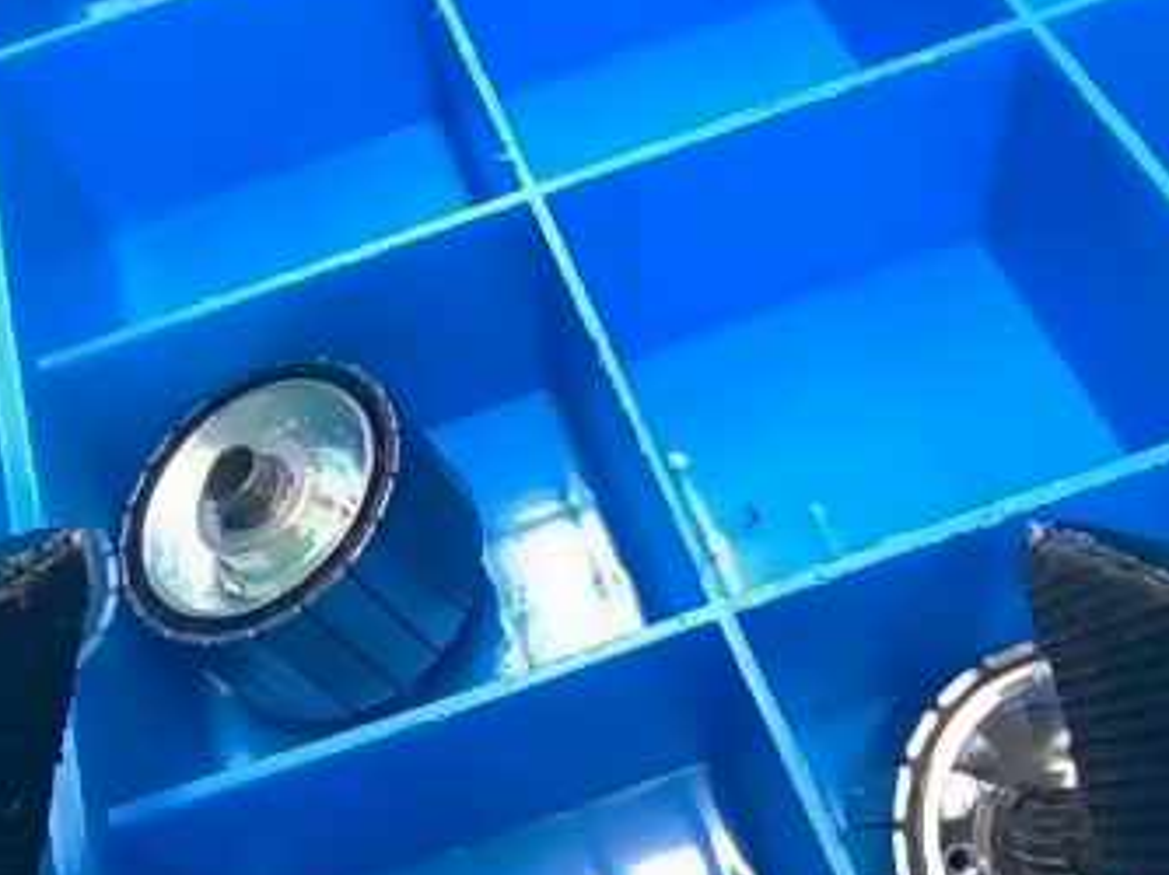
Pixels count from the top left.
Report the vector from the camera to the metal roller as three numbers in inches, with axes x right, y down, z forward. (-0.3, 0.5, 5.4)
